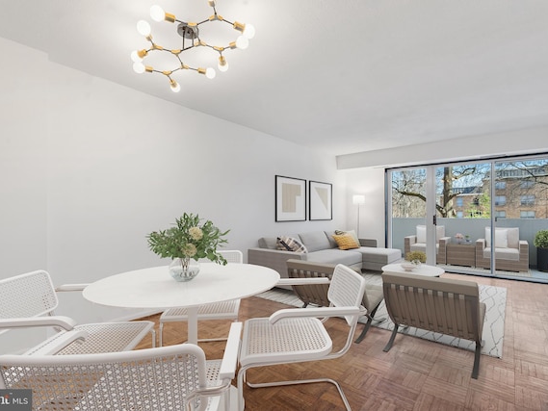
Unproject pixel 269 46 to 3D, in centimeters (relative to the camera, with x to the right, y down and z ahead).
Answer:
(-4, -125, 220)

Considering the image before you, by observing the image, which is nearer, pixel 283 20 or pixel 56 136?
pixel 283 20

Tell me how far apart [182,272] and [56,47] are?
217 cm

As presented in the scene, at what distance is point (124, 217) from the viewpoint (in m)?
2.93

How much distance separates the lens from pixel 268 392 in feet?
5.84

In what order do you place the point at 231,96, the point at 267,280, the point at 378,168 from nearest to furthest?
the point at 267,280 < the point at 231,96 < the point at 378,168

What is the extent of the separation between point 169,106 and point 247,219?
1905 millimetres

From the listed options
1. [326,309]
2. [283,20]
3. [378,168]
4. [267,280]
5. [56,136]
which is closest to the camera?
[326,309]

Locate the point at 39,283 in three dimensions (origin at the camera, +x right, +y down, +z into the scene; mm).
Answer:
(-1346, 447, 1596)

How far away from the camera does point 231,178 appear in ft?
13.5

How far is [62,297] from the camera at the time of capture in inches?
99.8

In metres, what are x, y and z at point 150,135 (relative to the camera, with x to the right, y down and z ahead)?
(-1.40, -0.80, 3.17)

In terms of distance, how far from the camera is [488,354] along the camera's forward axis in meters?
2.23

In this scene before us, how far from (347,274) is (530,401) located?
1333 mm

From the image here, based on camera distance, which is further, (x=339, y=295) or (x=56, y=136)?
(x=56, y=136)

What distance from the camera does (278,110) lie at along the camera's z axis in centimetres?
363

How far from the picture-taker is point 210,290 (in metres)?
1.41

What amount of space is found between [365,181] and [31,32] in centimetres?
600

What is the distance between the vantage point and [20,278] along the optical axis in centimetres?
152

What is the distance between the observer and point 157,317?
3.10m

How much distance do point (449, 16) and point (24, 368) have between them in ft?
8.84

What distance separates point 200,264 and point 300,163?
12.4ft

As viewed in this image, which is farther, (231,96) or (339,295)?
(231,96)
